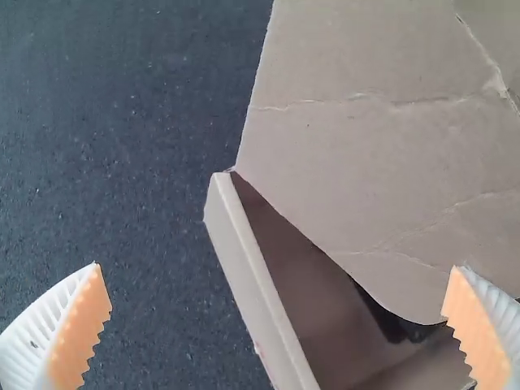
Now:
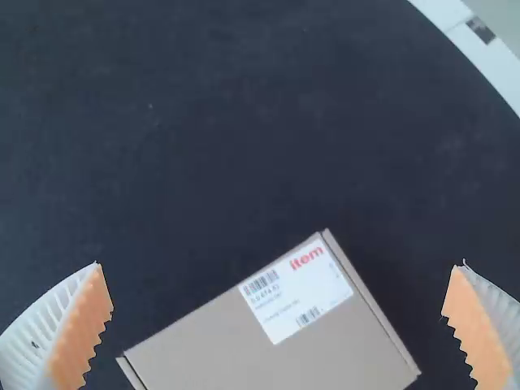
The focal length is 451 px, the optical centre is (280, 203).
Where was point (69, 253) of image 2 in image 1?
[140, 67]
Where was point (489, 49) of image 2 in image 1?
out of view
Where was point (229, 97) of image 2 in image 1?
out of view
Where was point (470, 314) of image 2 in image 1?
on the gripper
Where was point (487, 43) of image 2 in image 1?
out of view
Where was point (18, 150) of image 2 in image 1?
out of view
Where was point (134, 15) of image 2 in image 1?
out of view
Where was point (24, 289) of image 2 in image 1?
[58, 110]
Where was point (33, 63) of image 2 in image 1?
out of view
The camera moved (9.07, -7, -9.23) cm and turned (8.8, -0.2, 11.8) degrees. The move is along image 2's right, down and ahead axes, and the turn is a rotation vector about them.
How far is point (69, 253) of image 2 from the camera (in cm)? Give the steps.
Same point in image 1: (140, 67)
Lens distortion: too large to triangulate
Depth by eye ≈ 36.0 cm
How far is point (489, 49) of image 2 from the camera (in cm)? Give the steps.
Same point in image 1: out of view, so can't triangulate
Depth by eye ≈ 50.3 cm
